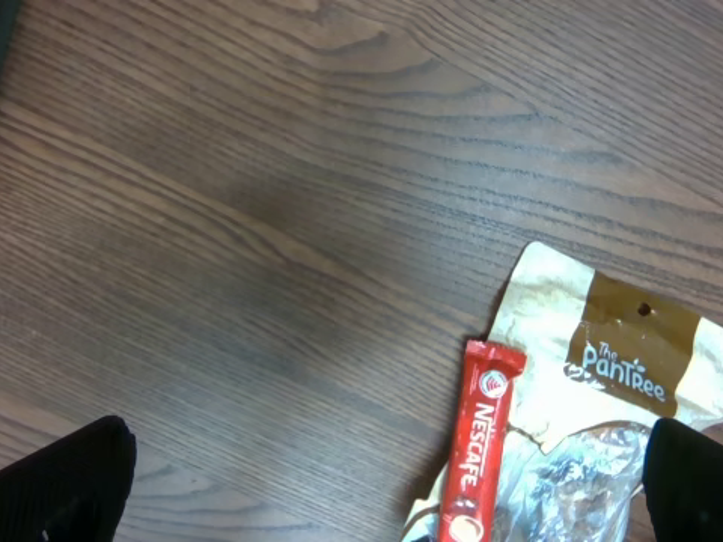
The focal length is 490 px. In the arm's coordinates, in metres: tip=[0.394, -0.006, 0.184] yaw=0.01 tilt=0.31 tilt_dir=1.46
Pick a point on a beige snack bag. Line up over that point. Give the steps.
Beige snack bag: pixel (634, 362)
Where the gripper would land: (370, 282)
Offset right in the picture ≈ 0.151 m
Offset up in the picture ≈ -0.043 m
Picture right, in the arm's axes = (cos(yaw), sin(yaw)) = (cos(0.01), sin(0.01)) = (1.000, 0.010)
Picture up, in the arm's axes = (-sin(yaw), cos(yaw)) = (-0.010, 1.000)
Move = offset right × picture right + offset up × picture up = 0.151 × (1.000, 0.010) + (-0.043) × (-0.010, 1.000) = (0.151, -0.041) m
Goal = tip + move = (0.394, -0.006) + (0.151, -0.041) = (0.545, -0.047) m
Length of the move = √(0.151² + (-0.041)²) = 0.156 m
Lined up before the move (within 0.02 m)? 0.156 ≥ 0.02, so no
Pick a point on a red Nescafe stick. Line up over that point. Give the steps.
Red Nescafe stick: pixel (494, 363)
Where the gripper would land: (370, 282)
Offset right in the picture ≈ 0.070 m
Offset up in the picture ≈ -0.043 m
Picture right, in the arm's axes = (cos(yaw), sin(yaw)) = (cos(0.01), sin(0.01)) = (1.000, 0.010)
Picture up, in the arm's axes = (-sin(yaw), cos(yaw)) = (-0.010, 1.000)
Move = offset right × picture right + offset up × picture up = 0.070 × (1.000, 0.010) + (-0.043) × (-0.010, 1.000) = (0.070, -0.042) m
Goal = tip + move = (0.394, -0.006) + (0.070, -0.042) = (0.464, -0.048) m
Length of the move = √(0.070² + (-0.042)²) = 0.082 m
Lined up before the move (within 0.02 m)? 0.082 ≥ 0.02, so no
